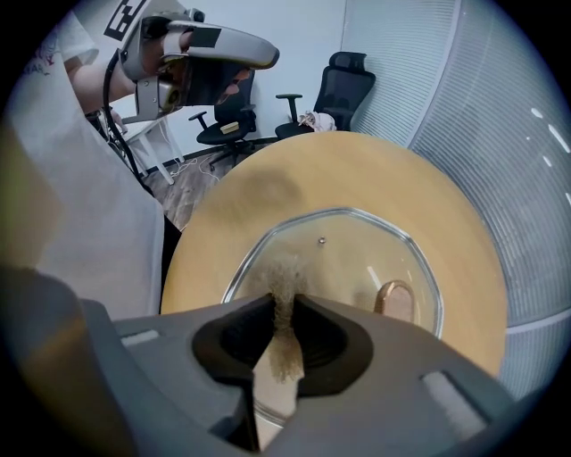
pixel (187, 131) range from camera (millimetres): 1257
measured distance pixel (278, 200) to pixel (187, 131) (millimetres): 1998
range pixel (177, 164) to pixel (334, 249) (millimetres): 2311
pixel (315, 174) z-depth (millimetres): 255
